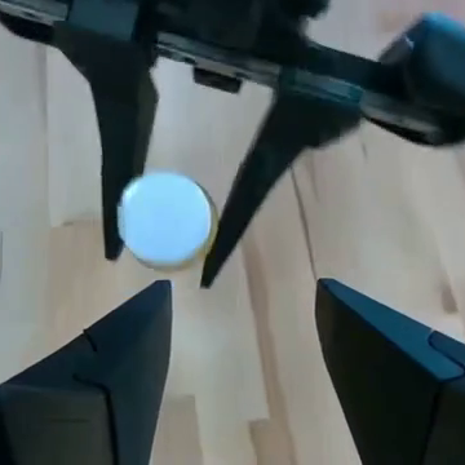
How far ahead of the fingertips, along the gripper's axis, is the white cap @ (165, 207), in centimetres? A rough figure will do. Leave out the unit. 2
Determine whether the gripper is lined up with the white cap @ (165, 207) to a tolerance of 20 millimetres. no
